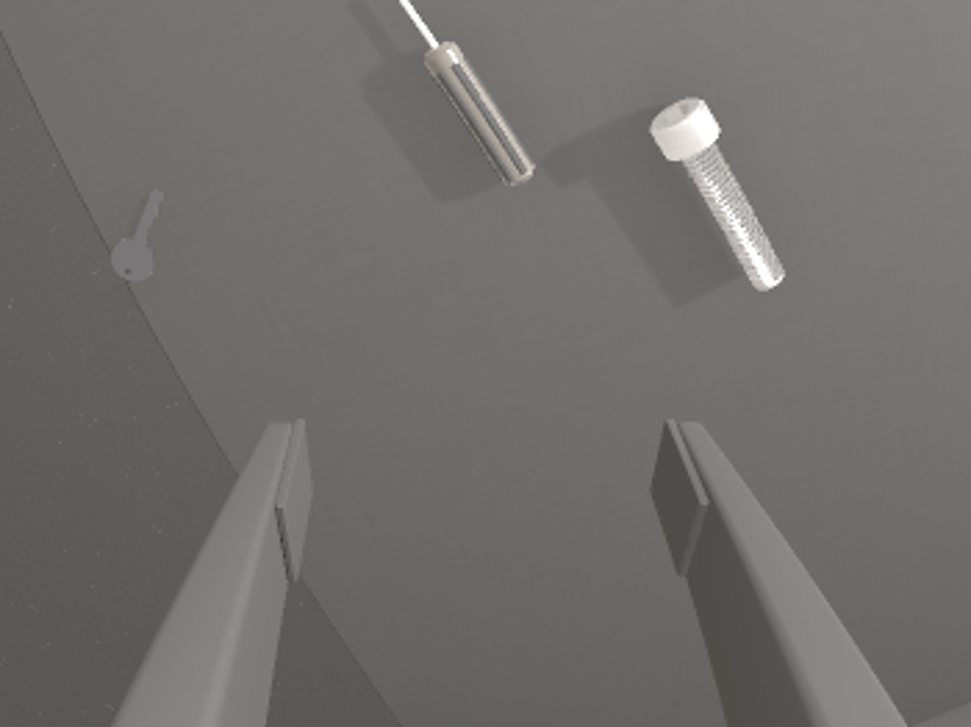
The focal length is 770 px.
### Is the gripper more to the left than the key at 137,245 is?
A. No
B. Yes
A. No

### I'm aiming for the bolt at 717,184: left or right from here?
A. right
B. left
A. right

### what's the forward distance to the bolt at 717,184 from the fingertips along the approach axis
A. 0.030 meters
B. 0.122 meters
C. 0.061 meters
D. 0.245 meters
D. 0.245 meters

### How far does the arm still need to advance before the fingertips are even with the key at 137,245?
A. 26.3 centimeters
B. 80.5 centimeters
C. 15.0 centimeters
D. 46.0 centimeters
A. 26.3 centimeters

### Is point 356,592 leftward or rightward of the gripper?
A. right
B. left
B. left

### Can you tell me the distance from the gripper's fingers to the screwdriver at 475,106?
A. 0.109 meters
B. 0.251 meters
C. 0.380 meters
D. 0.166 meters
B. 0.251 meters

